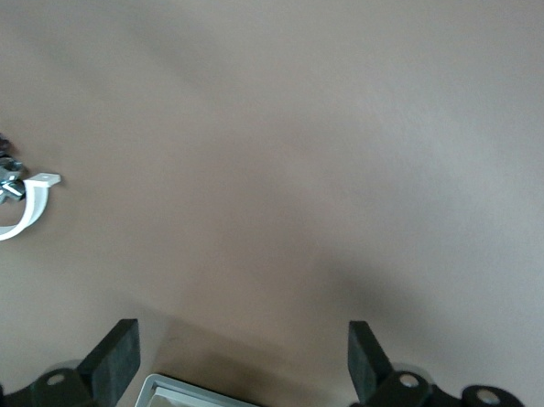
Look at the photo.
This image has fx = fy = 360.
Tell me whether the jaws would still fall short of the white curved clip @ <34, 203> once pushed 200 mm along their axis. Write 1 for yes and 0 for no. 1
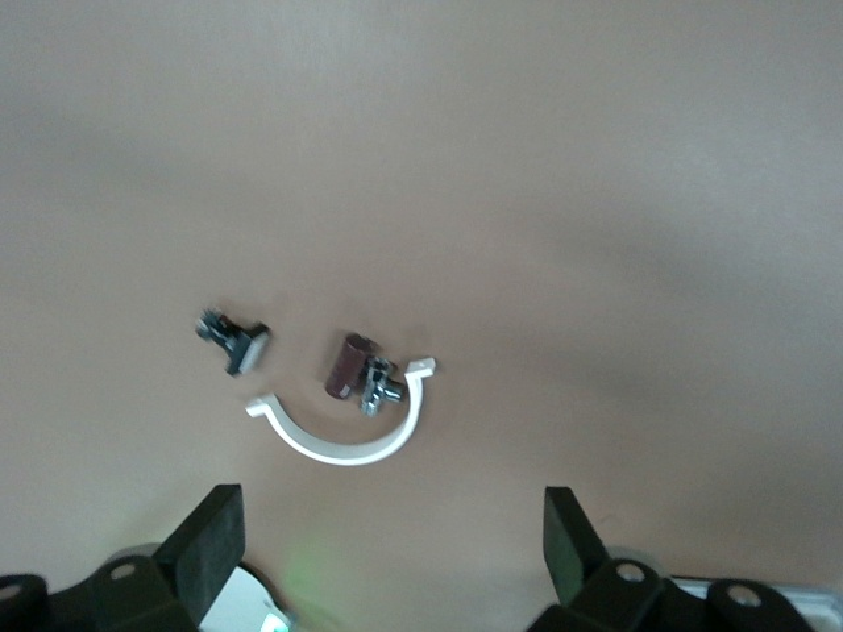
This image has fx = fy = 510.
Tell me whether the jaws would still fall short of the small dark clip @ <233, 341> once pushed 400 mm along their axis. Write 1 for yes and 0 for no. 0
